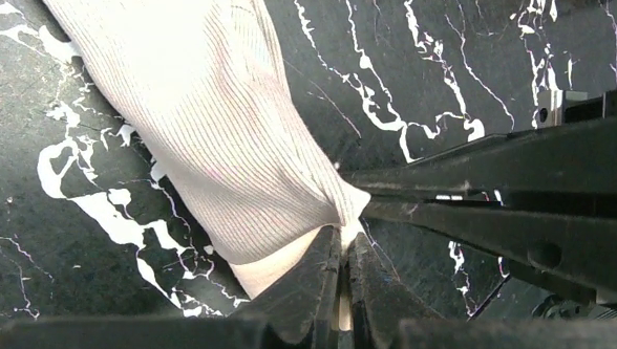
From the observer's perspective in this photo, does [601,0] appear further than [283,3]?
Yes

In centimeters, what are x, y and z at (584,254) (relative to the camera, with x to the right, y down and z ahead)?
(7.5, 2.2, 11.5)

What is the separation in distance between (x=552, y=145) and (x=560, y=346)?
107mm

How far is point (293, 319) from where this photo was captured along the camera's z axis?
0.255 feet

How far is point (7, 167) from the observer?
0.173 m

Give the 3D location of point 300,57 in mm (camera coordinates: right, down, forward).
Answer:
(-3, -57, 223)

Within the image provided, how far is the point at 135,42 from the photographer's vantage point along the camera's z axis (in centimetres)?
16.5

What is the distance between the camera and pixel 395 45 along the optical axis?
0.248 metres

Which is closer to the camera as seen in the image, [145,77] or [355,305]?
[355,305]

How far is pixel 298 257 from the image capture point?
167mm

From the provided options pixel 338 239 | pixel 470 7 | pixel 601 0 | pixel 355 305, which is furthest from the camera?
pixel 601 0

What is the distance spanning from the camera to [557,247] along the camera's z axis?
0.123 meters

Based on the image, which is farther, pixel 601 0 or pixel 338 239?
pixel 601 0

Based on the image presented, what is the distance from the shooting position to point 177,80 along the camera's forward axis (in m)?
0.161

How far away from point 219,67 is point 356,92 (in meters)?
0.096

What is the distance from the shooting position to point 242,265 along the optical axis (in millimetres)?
183

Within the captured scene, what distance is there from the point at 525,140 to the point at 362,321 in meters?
0.084

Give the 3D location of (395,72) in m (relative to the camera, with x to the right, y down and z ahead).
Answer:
(0.048, -0.056, 0.249)

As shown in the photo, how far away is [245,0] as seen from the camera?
17.6 centimetres

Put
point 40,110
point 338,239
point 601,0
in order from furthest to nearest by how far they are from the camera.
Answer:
1. point 601,0
2. point 40,110
3. point 338,239

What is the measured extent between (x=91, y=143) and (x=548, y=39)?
0.295m

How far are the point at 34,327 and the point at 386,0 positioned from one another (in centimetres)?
24.3

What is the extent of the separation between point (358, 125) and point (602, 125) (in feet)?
0.455
